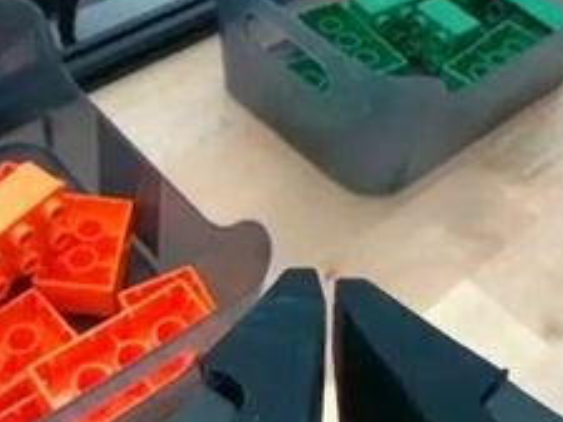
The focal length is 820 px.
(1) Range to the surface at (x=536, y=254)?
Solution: 0.38 m.
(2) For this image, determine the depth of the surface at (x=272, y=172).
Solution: 0.40 m.
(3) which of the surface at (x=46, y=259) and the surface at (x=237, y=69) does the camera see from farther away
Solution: The surface at (x=237, y=69).
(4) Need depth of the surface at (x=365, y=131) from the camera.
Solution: 0.35 m.
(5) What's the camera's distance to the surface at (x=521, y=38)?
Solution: 0.44 m.
